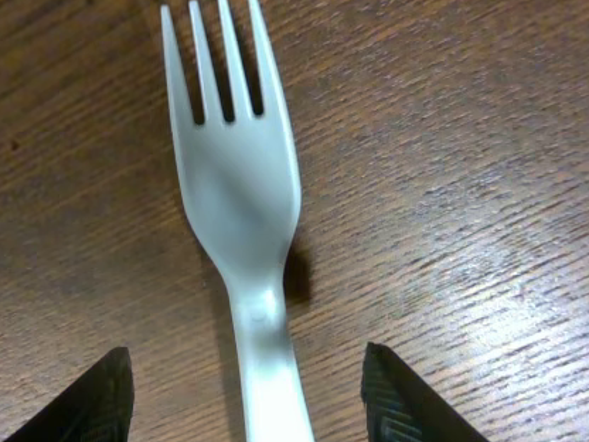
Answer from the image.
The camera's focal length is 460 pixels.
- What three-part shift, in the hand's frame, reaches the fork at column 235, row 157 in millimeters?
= 0 to the left; 39 up; 23 forward
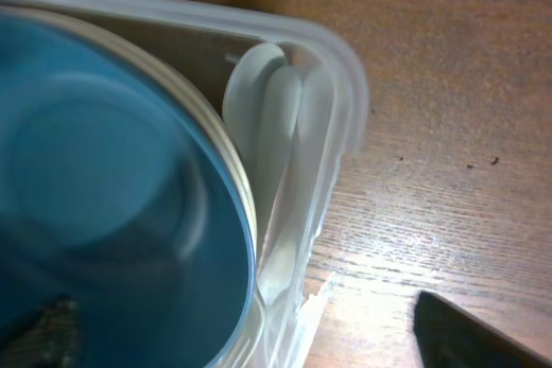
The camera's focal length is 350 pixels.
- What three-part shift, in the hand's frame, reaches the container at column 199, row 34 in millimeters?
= 20 to the left; 69 up; 116 forward
